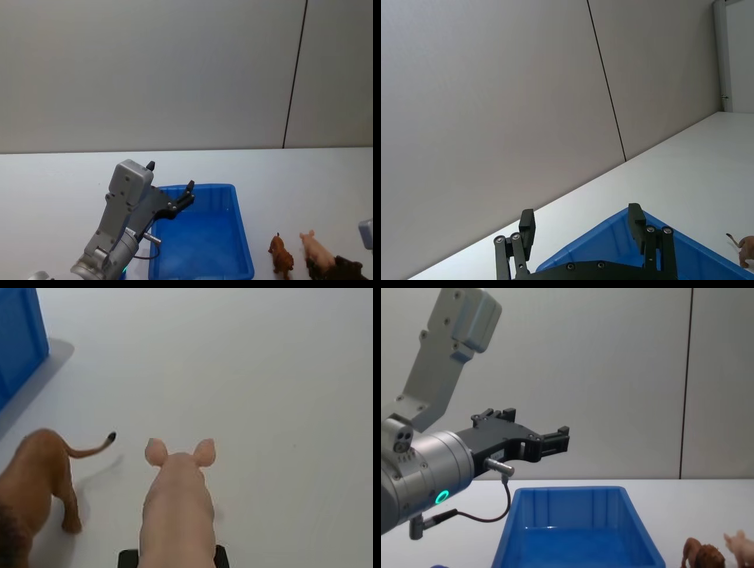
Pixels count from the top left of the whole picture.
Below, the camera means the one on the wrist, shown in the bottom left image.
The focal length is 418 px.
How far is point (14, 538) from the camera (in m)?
0.149
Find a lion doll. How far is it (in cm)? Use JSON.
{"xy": [2, 514], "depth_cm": 14.6}
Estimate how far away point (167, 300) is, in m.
0.371
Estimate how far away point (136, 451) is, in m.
0.246
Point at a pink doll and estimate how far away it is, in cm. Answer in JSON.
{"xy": [178, 508], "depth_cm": 15.4}
